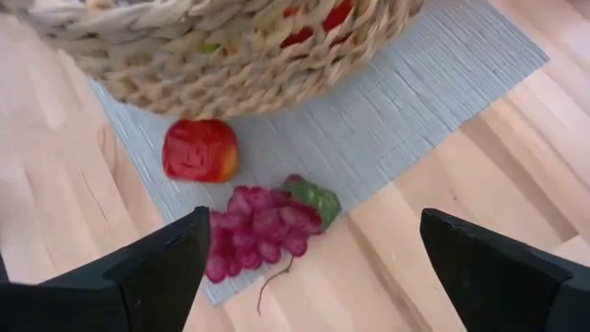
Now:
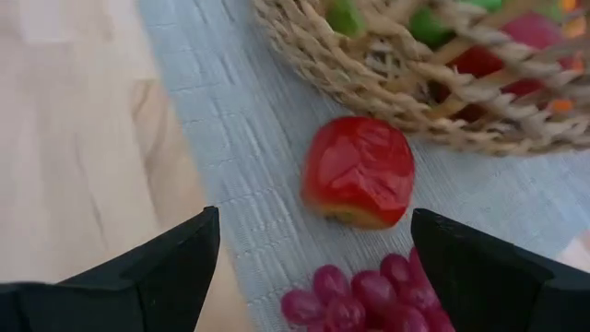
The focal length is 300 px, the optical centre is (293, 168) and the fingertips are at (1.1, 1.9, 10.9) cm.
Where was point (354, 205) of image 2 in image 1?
[182, 176]
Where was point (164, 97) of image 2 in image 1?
[113, 133]
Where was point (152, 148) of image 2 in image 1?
[114, 164]
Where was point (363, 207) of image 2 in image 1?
[187, 177]
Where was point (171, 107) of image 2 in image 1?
[117, 137]
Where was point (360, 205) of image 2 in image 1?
[184, 176]
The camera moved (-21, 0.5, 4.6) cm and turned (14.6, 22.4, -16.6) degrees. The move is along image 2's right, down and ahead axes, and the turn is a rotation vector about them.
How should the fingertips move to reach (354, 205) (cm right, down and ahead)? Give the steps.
In image 1: (182, 176)
Lens distortion: small
Without the rotation = (182, 176) rotated by (-14.6, -22.4, 16.6) degrees = (1, 204)
Shift in x = 1 - 354 = -353 px
Pixels from centre = 1 - 293 = -292 px
Depth = (focal length · move right - pixels from centre · move ahead) / shift = (300 · (-21) - (-292) · 4.6) / (-353) = (-6300 - (-1343.2)) / (-353) = -4956.8 / (-353) = 14.0 cm
Right of the camera = (x - centre x) · depth / focal length = (354 - 293) · 14.0 / 300 = 2.8 cm
Down from the camera = (y - centre y) · depth / focal length = (205 - 168) · 14.0 / 300 = 1.7 cm
Offset = (right, down, depth) - fingertips = (2.8, 1.7, 14.0) - (1.1, 1.9, 10.9) = (1.7, -0.2, 3.1) cm
Would closing now pinch that exact spot? no
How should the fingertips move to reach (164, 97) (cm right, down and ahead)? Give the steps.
In image 1: (113, 133)
Lens distortion: small
Without the rotation = (113, 133) rotated by (-14.6, -22.4, 16.6) degrees = (-83, 120)
Shift in x = -83 - 164 = -247 px
Pixels from centre = -83 - 293 = -376 px
Depth = (focal length · move right - pixels from centre · move ahead) / shift = (300 · (-21) - (-376) · 4.6) / (-247) = (-6300 - (-1729.6)) / (-247) = -4570.4 / (-247) = 18.5 cm
Right of the camera = (x - centre x) · depth / focal length = (164 - 293) · 18.5 / 300 = -8.0 cm
Down from the camera = (y - centre y) · depth / focal length = (97 - 168) · 18.5 / 300 = -4.4 cm
Offset = (right, down, depth) - fingertips = (-8.0, -4.4, 18.5) - (1.1, 1.9, 10.9) = (-9.1, -6.3, 7.6) cm
Would closing now pinch that exact spot? no
